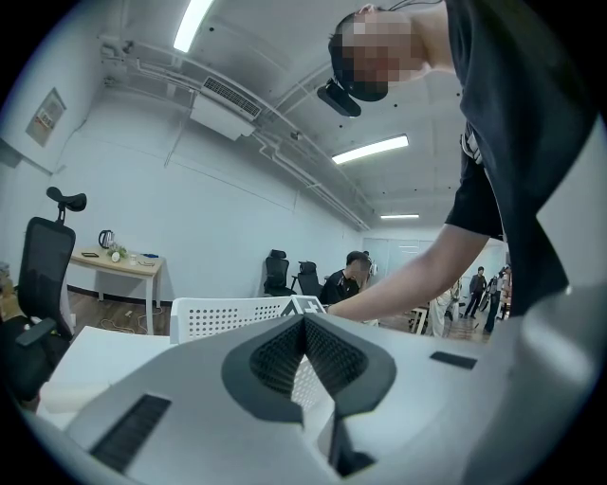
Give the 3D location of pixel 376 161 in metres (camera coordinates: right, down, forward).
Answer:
(1.843, -2.040, 3.110)

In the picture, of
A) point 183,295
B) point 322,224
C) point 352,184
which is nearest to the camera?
point 183,295

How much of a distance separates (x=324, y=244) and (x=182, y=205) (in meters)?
3.667

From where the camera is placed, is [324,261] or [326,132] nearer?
[326,132]

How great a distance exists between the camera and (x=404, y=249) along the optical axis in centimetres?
471.8

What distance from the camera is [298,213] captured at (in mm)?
3541

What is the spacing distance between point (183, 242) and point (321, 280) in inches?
145.99

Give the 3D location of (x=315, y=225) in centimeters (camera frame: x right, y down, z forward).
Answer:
(34.6, -45.4, 401.3)

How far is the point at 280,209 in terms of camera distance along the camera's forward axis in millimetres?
3166

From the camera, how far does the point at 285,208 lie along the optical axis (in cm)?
326.0

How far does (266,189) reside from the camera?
2888mm

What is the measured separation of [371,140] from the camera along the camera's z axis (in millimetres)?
2510

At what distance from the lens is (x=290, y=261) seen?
11.345ft

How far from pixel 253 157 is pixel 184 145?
4.370 feet

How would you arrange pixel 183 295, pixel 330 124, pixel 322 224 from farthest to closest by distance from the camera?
pixel 322 224, pixel 330 124, pixel 183 295

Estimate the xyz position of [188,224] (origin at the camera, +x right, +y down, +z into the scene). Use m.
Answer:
(-1.812, -0.268, 1.898)

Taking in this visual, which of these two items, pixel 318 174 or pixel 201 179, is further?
pixel 318 174

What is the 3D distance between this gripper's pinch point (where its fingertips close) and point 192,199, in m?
2.624

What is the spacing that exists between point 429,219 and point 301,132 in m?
5.480

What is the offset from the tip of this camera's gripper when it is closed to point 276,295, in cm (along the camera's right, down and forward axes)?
(-47.5, 88.3, 228.9)

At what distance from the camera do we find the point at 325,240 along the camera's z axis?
14.349 ft

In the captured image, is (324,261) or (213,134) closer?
(213,134)

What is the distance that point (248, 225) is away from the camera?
2.677 meters

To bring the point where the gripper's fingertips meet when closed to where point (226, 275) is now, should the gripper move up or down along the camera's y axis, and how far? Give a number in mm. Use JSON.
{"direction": "down", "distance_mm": 563}

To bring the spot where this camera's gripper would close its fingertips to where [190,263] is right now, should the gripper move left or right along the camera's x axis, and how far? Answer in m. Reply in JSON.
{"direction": "left", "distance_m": 1.837}

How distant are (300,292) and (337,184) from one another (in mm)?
3314

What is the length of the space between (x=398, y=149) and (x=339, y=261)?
3838 mm
